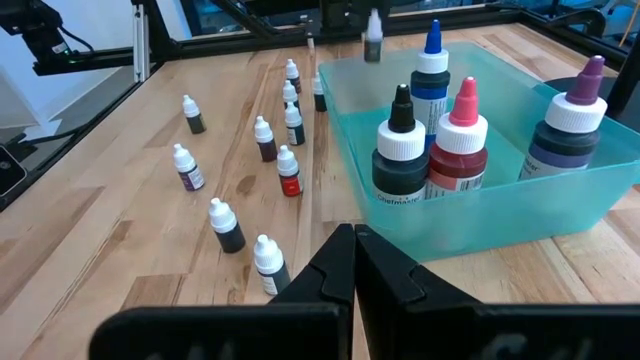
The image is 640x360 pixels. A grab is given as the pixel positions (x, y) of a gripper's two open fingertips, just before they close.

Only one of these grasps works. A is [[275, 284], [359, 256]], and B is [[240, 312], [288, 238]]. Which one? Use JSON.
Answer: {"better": "B", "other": "finger_hits_object"}

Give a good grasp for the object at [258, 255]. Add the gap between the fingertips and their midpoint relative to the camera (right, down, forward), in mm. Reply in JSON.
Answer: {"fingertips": [[244, 286], [302, 263]], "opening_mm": 40, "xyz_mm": [-34, 62, 217]}

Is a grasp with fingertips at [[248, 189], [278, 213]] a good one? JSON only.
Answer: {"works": false, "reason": "misses"}

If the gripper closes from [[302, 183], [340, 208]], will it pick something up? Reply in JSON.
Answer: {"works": false, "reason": "misses"}

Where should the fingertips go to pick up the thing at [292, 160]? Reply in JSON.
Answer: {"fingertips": [[273, 172], [308, 186]]}

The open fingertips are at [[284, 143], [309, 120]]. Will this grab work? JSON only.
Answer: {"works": true}

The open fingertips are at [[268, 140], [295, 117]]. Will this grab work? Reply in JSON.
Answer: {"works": false, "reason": "slips"}

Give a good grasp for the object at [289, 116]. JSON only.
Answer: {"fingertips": [[278, 134], [312, 128]]}

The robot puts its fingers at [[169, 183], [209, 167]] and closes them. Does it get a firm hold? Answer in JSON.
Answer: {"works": true}

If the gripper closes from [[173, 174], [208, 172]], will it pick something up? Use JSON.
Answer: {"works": true}

